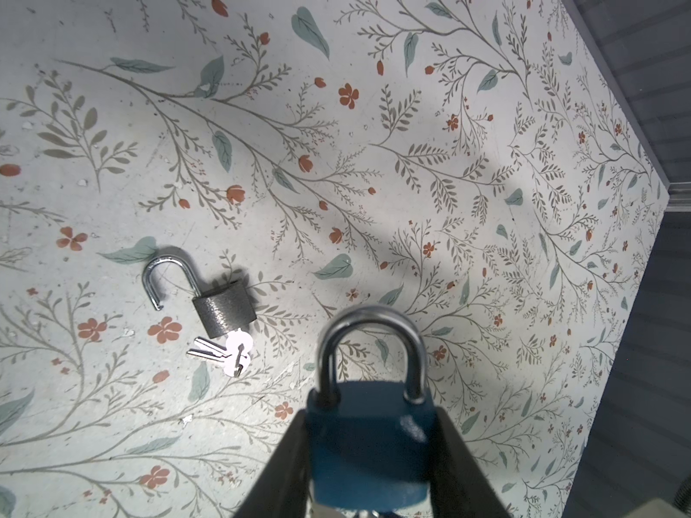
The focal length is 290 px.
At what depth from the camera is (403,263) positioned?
0.872 feet

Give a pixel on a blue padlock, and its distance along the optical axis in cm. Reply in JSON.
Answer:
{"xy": [368, 448], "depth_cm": 7.8}

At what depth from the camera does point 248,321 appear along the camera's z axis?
0.671 feet

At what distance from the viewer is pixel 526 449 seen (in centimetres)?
39.2

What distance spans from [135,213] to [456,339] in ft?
0.968

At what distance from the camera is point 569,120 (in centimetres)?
33.7

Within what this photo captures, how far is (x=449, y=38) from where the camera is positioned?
0.253 meters

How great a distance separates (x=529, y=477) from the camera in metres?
0.406

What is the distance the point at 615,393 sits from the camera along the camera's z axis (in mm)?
496

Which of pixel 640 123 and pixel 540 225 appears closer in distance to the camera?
pixel 540 225

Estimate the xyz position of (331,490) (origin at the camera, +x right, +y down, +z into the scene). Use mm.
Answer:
(-4, 61, 82)

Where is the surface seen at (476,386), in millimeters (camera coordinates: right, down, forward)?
(155, 141, 330)

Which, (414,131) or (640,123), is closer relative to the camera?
(414,131)

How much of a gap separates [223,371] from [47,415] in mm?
91

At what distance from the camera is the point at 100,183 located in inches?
6.87

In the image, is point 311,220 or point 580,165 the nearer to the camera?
point 311,220

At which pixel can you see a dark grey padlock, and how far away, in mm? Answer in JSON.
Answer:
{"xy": [222, 310], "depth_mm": 197}

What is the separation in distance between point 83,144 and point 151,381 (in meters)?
0.136

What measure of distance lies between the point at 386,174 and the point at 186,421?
0.228 meters
